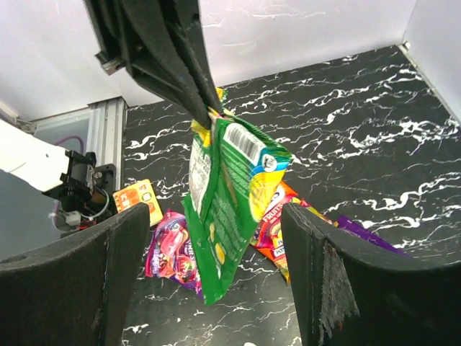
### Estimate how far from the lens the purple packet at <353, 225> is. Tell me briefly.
Depth: 480 mm.

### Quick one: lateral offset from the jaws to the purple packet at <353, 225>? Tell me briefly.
From here, 219 mm right.

